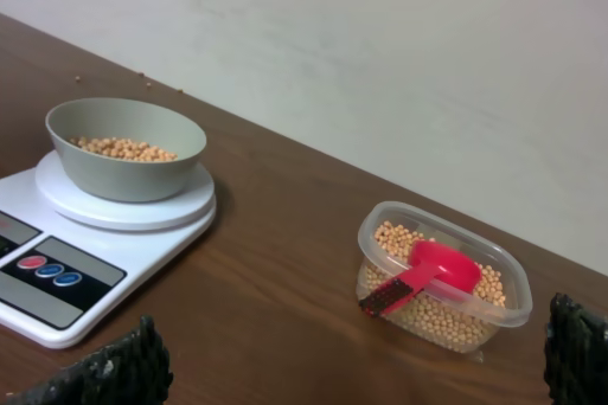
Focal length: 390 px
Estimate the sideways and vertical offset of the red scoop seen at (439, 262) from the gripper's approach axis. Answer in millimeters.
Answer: right 79mm, then down 106mm
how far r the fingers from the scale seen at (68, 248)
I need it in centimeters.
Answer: 27.0cm
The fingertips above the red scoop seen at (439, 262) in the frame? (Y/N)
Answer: N
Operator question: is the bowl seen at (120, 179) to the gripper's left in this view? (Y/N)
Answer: Y
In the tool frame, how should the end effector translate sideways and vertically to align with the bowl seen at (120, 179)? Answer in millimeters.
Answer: left 170mm, then down 26mm
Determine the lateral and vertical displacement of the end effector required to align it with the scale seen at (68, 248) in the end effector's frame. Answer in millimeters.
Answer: left 201mm, then down 68mm
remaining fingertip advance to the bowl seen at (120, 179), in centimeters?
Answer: 19.8cm
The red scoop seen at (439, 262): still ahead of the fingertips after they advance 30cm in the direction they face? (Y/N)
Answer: N
